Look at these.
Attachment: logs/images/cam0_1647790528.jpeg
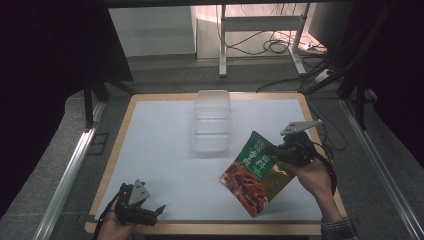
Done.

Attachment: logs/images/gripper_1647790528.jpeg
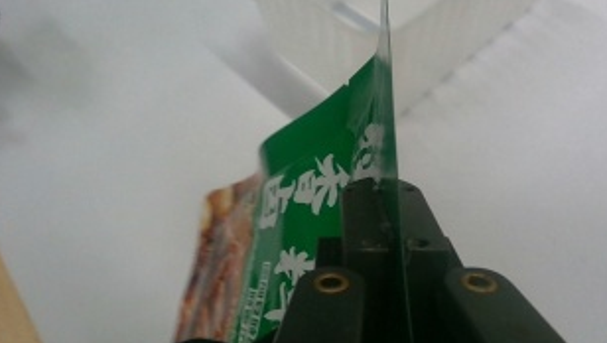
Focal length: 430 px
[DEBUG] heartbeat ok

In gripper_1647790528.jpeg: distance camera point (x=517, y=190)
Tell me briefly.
26.4 centimeters, roughly.
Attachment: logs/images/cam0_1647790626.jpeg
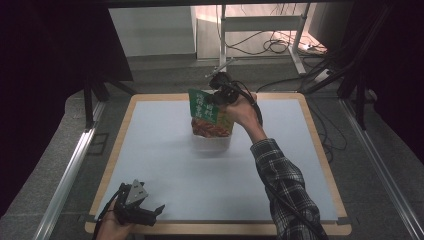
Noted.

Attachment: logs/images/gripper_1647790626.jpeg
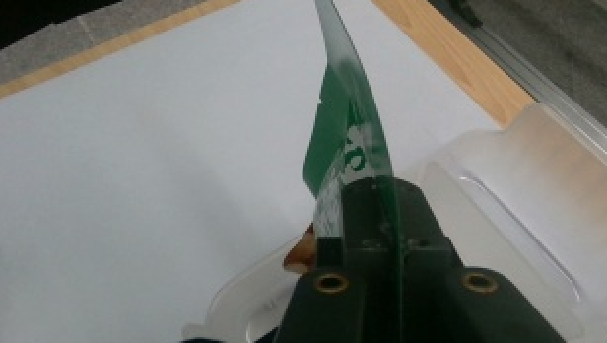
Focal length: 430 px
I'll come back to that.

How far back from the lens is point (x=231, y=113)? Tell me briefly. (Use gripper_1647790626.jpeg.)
It's 36.9 centimeters away.
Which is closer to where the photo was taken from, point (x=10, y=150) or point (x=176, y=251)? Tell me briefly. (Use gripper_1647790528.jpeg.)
Going with point (x=176, y=251).
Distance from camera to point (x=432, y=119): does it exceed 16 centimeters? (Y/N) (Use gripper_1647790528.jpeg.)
Y
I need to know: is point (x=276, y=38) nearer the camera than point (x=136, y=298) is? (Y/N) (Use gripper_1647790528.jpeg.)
N
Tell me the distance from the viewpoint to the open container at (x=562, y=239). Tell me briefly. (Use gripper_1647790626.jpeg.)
It's 27.4 centimeters away.
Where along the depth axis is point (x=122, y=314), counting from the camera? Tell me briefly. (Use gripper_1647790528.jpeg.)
It's 26.4 centimeters away.
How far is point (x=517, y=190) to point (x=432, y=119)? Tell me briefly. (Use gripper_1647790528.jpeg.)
Close to 7.7 centimeters.
